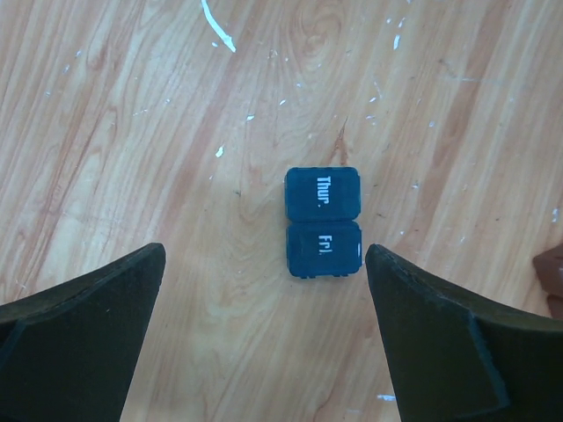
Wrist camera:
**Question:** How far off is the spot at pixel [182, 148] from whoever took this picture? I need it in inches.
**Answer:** It's roughly 7.6 in from the lens.

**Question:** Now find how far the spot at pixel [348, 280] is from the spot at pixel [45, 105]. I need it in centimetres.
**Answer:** Estimated: 19.8 cm.

